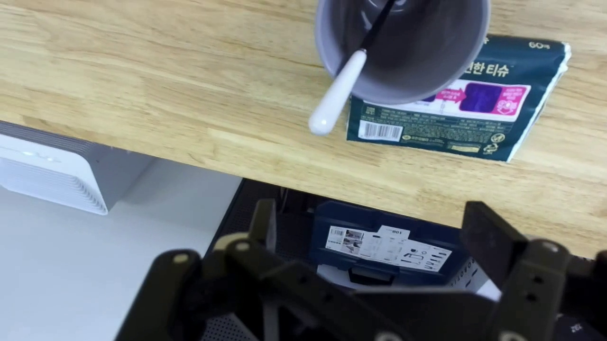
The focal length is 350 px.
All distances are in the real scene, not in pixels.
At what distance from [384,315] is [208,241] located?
3.220 feet

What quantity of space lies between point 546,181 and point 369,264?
0.608 m

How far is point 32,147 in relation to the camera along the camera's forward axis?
2.762 feet

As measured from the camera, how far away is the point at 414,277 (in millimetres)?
924

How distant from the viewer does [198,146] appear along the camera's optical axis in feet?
1.447

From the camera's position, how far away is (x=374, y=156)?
395 mm

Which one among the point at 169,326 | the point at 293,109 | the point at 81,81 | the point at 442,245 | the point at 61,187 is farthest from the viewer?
the point at 61,187

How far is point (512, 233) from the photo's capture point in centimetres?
12.6

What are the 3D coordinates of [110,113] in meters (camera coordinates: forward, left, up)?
(0.434, 0.242, 0.073)

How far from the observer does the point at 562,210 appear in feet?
1.286

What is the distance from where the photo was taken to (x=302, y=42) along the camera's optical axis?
322 millimetres

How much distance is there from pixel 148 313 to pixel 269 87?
11.90 inches

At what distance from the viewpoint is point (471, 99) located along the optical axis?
292 mm

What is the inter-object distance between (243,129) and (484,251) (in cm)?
31.5

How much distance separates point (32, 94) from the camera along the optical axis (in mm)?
439

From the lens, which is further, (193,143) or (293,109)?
(193,143)

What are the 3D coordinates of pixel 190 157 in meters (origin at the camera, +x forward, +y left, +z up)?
(0.459, 0.151, 0.019)

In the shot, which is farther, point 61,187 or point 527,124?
point 61,187

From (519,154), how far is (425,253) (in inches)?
21.21

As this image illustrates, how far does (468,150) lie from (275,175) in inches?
9.00

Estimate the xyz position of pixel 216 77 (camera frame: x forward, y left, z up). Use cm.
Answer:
(36.7, 9.3, 10.0)

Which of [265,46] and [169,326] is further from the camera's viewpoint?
[265,46]

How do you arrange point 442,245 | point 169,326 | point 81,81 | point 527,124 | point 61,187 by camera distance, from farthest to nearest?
point 61,187
point 442,245
point 81,81
point 527,124
point 169,326
